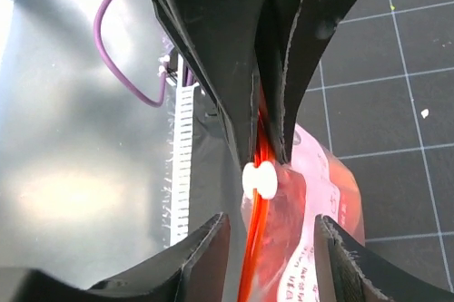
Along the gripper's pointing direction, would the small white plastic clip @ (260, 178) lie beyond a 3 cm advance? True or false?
False.

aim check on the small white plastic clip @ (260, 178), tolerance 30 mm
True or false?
True.

